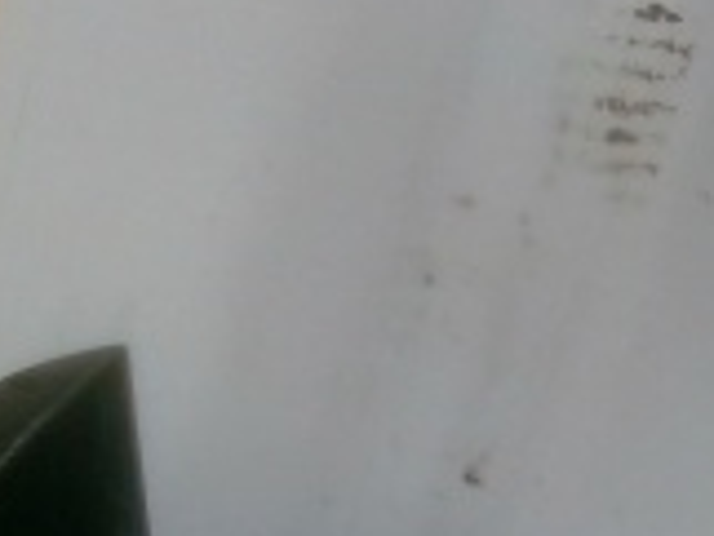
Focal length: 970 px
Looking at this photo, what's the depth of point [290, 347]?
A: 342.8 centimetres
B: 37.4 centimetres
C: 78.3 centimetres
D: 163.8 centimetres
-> B
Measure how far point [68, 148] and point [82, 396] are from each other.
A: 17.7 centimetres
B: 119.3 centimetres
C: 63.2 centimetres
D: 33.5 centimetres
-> D
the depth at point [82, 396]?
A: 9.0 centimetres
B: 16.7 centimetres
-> A
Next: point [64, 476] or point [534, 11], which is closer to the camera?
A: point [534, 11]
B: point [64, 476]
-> B
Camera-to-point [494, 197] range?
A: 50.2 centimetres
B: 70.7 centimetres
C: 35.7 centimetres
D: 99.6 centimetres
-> C
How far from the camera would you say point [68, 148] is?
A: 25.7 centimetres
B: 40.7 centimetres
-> B
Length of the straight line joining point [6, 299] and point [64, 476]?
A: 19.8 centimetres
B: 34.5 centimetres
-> B
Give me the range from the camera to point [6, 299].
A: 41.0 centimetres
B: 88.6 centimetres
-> A
